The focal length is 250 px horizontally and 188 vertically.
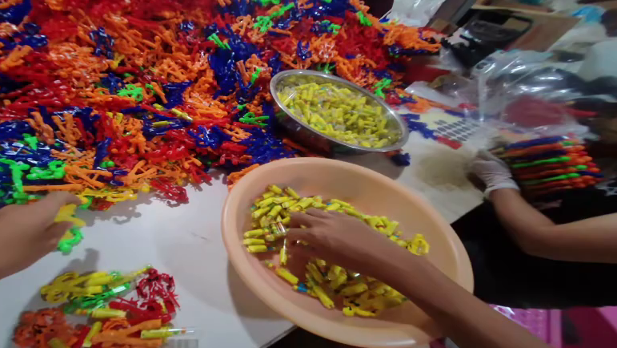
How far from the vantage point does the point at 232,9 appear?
0.689 meters

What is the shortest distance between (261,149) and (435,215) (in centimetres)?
34.9

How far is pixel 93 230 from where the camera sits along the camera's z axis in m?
0.342

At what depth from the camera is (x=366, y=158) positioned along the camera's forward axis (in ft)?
2.442

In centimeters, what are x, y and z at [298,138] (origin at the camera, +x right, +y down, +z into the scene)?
(-2.9, -11.3, 63.0)

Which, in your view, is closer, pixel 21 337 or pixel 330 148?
pixel 21 337

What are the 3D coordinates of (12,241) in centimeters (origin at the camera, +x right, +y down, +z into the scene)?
(-26.0, 8.0, 16.1)

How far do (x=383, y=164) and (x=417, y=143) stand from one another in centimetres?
23.3

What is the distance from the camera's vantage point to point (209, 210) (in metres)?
0.453

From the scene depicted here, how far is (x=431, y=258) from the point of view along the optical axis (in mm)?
444

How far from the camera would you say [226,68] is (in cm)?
63.5

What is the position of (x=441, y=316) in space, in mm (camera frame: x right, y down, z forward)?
(127, 189, 295)

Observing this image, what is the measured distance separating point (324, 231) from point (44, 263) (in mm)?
412

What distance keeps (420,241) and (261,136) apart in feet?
1.317

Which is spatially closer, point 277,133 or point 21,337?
point 21,337

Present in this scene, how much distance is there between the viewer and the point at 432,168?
2.751ft

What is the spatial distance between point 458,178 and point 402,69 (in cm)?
72.5

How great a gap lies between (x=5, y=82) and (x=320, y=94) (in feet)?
2.341

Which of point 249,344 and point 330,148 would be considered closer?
point 249,344

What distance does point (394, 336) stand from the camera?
0.299m

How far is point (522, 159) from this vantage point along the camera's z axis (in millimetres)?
763
